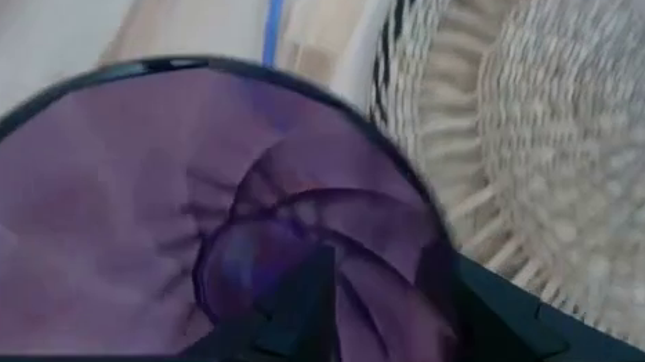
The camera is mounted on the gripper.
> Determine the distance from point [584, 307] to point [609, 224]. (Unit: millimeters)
48 millimeters
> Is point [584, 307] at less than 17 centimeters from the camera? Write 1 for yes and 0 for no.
0
